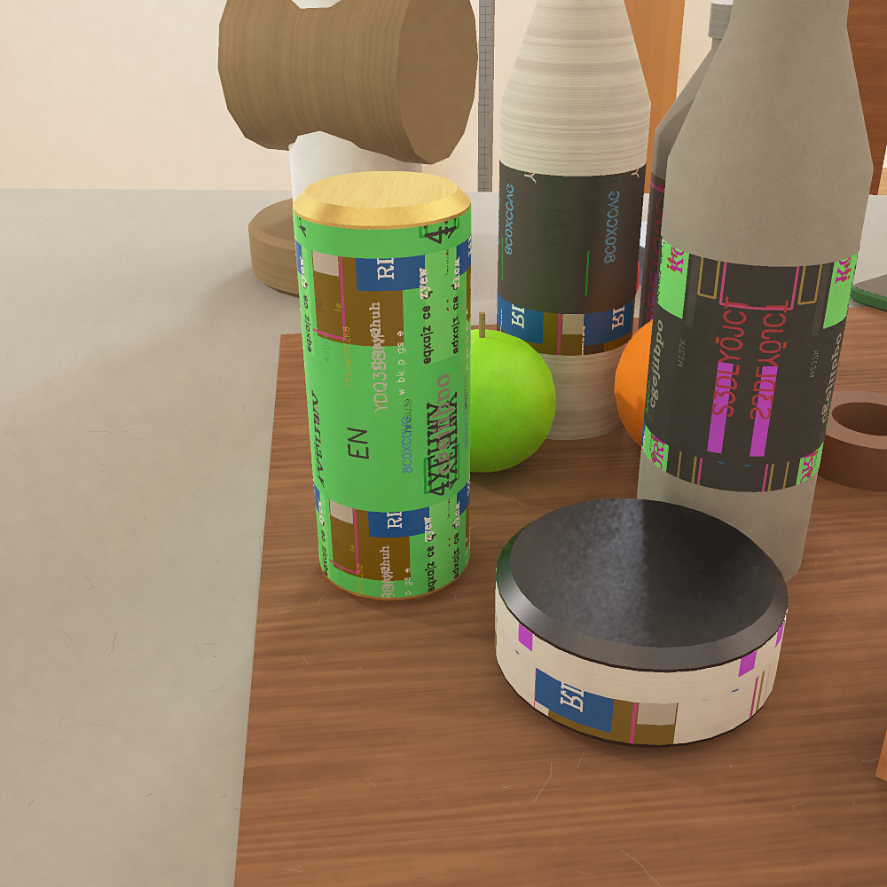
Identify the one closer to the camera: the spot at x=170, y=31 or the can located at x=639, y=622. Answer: The can located at x=639, y=622.
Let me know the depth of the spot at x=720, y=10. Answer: About 42 centimeters.
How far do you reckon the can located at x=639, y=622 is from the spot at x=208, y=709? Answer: About 13 centimeters.
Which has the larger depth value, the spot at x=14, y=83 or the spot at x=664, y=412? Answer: The spot at x=14, y=83.
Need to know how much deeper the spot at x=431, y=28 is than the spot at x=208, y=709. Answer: About 27 centimeters.
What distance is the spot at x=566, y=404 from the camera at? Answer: About 44 centimeters.
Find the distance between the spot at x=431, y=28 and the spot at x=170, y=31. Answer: About 300 centimeters.
